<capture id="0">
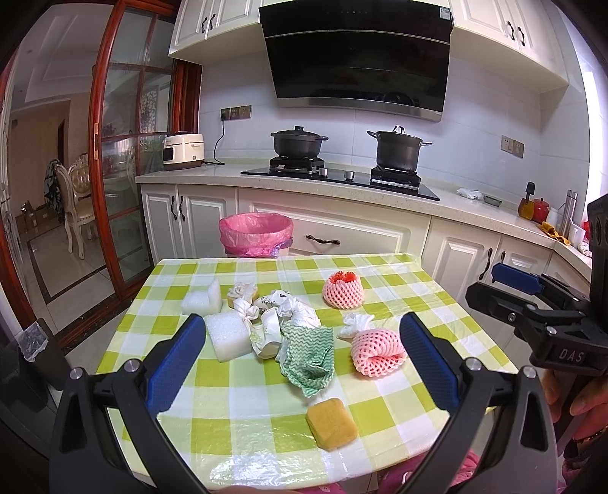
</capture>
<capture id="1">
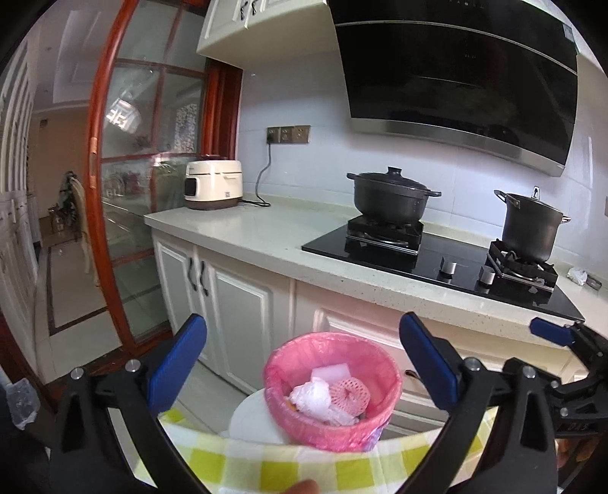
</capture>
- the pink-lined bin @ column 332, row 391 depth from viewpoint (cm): 39.6
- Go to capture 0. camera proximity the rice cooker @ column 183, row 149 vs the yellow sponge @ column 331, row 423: yellow sponge
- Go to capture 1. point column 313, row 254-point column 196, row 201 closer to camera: point column 313, row 254
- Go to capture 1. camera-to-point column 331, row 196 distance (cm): 104.7
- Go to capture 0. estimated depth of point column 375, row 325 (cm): 44.4
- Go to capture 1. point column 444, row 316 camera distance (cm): 35.2
